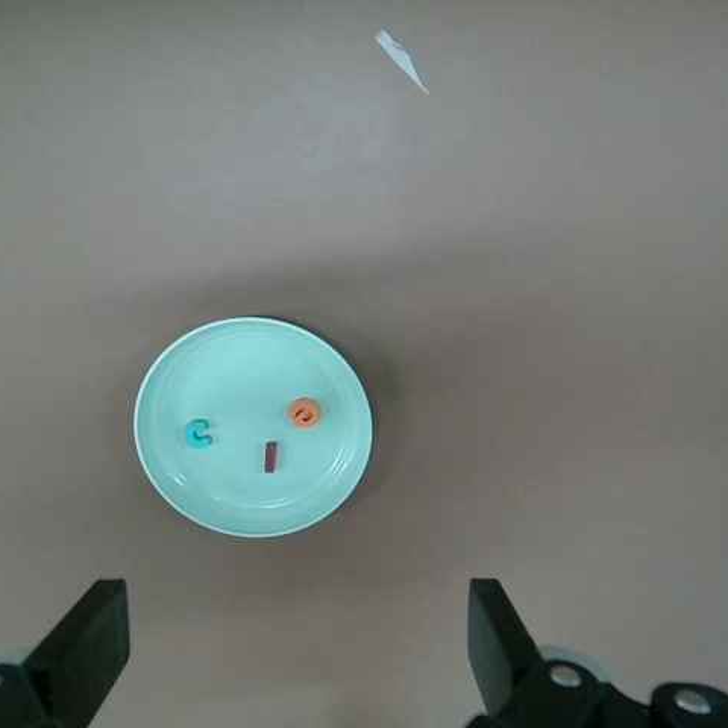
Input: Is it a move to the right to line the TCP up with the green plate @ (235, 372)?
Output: no
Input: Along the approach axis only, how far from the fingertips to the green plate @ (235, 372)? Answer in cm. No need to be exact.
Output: Estimated 34 centimetres.
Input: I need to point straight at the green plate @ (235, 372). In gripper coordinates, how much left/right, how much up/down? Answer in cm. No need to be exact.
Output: You'd move 8 centimetres to the left and 3 centimetres up.
